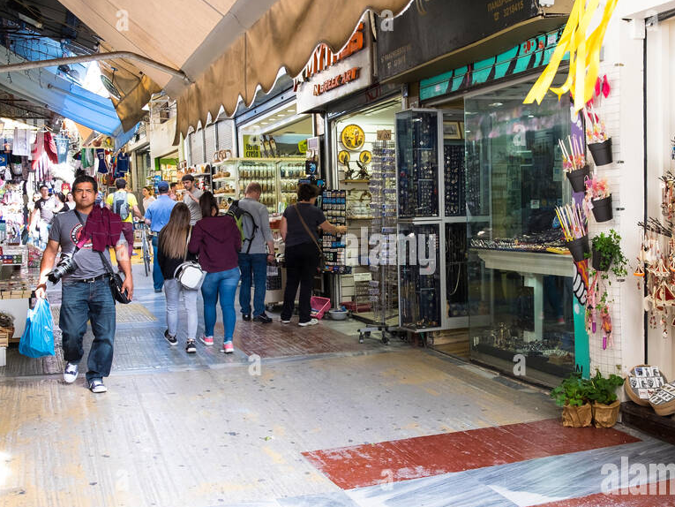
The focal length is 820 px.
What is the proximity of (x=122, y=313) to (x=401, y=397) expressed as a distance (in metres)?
7.07

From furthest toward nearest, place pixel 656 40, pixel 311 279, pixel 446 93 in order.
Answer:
pixel 311 279
pixel 446 93
pixel 656 40

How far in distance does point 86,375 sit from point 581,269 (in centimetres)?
464

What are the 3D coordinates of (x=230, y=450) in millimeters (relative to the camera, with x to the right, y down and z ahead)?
(-721, 1338, 5561)

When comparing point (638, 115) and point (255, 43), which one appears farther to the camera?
point (638, 115)

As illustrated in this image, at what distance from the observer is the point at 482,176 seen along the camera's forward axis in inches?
332

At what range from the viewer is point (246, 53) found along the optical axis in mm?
5056

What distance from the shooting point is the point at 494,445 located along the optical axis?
554 centimetres

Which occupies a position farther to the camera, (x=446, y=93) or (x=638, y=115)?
(x=446, y=93)

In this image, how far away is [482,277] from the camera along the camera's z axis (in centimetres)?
840

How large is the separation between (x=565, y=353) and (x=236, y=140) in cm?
1045

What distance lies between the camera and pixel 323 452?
5.49 metres

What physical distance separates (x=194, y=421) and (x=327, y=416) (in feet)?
3.36

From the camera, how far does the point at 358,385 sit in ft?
24.6

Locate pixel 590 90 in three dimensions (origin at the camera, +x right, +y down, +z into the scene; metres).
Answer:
(1.13, -0.72, 3.62)

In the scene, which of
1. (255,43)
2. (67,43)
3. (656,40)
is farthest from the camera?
(67,43)

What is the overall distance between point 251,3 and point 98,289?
3.23m

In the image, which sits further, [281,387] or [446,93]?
[446,93]

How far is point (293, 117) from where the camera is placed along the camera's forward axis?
570 inches

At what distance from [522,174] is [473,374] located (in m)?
1.98

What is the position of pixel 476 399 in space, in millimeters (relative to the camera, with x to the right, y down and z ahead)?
(1185, 1241, 6869)

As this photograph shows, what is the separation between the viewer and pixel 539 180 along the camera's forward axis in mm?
7265

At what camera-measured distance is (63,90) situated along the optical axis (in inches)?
847
